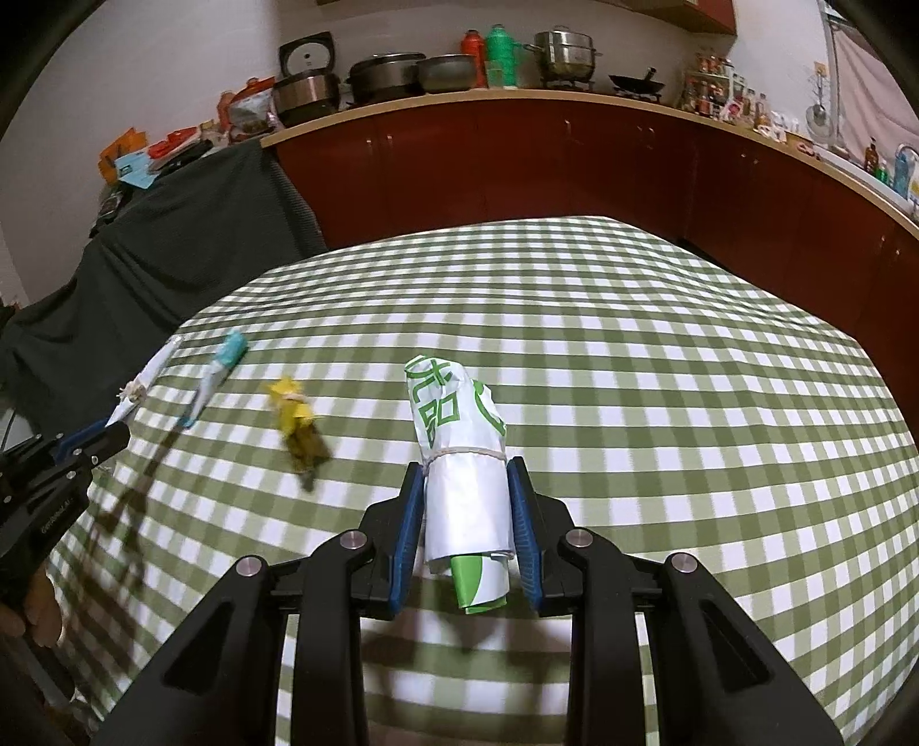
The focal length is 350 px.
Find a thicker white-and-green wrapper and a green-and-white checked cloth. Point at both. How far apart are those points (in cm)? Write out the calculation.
Thicker white-and-green wrapper: pixel (454, 412), depth ≈ 11.3 cm
Green-and-white checked cloth: pixel (697, 415), depth ≈ 17.6 cm
Offset in the image plane ≈ 14.1 cm
Depth offset = 17.6 − 11.3 = 6.3 cm
Straight-line distance = √(offset in the image plane² + depth offset²) = √(14.1² + 6.3²) = 15.4 cm
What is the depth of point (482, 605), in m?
0.081
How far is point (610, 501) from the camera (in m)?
0.150
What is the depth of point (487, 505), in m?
0.095
